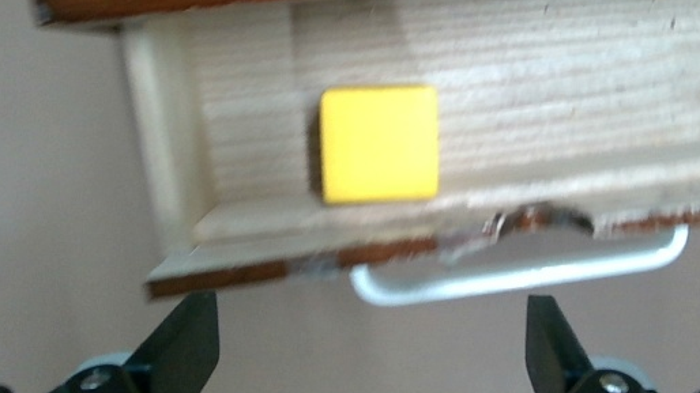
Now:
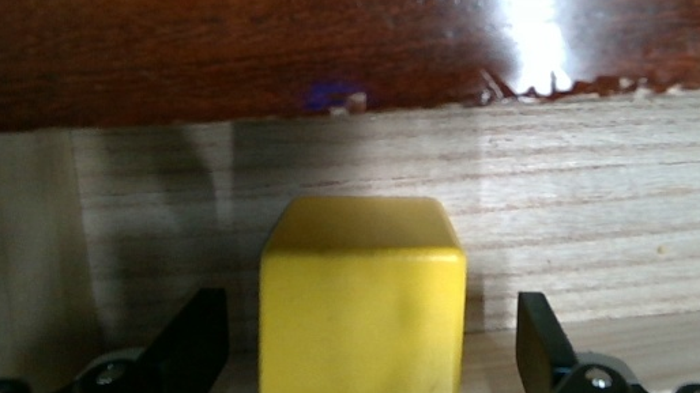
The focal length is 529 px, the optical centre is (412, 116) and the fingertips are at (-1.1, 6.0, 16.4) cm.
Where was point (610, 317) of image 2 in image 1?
[544, 160]
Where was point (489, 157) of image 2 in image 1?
[455, 54]
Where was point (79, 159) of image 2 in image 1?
[202, 69]
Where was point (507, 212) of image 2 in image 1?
[469, 91]
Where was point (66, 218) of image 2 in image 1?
[195, 102]
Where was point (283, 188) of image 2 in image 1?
[326, 82]
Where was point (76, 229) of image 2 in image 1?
[200, 111]
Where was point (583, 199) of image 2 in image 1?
[518, 80]
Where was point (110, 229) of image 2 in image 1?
[220, 112]
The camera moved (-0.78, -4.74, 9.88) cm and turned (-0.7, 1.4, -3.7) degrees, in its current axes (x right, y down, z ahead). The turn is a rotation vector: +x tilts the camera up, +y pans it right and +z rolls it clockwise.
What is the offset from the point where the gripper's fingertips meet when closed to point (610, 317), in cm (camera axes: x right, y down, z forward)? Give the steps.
Match in image 1: (544, 160)
Lens distortion: small
Corrected for the turn = (544, 160) rotated by (0.7, -1.4, 3.7) degrees = (527, 161)
Parallax in y = 161 - 317 = -156 px
Pixels from centre = 161 - 116 = 45 px
Depth = (focal length · move down - pixels from centre · move ahead) / parallax = (529 · (-4.74) - 45 · 9.88) / (-156) = (-2507.46 - 444.6) / (-156) = -2952.06 / (-156) = 18.9 cm
Right of the camera = (x - centre x) · depth / focal length = (610 - 412) · 18.9 / 529 = 7.1 cm
Down from the camera = (y - centre y) · depth / focal length = (317 - 116) · 18.9 / 529 = 7.2 cm
Offset = (right, down, depth) - fingertips = (7.1, 7.2, 18.9) - (-1.1, 6.0, 16.4) = (8.2, 1.2, 2.5) cm
Would the fingertips close on that exact spot? no
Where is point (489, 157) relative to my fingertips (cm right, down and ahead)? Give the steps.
Match in image 1: (455, 54)
Lens distortion: small
Corrected for the turn = (455, 54) rotated by (0.7, -1.4, 3.7) degrees = (446, 50)
Parallax in y = 50 - 157 = -107 px
Pixels from centre = 50 - 116 = -66 px
Depth = (focal length · move down - pixels from centre · move ahead) / parallax = (529 · (-4.74) - (-66) · 9.88) / (-107) = (-2507.46 - (-652.08)) / (-107) = -1855.38 / (-107) = 17.3 cm
Right of the camera = (x - centre x) · depth / focal length = (489 - 412) · 17.3 / 529 = 2.5 cm
Down from the camera = (y - centre y) · depth / focal length = (157 - 116) · 17.3 / 529 = 1.3 cm
Offset = (right, down, depth) - fingertips = (2.5, 1.3, 17.3) - (-1.1, 6.0, 16.4) = (3.6, -4.7, 0.9) cm
Would the fingertips close on that exact spot? no
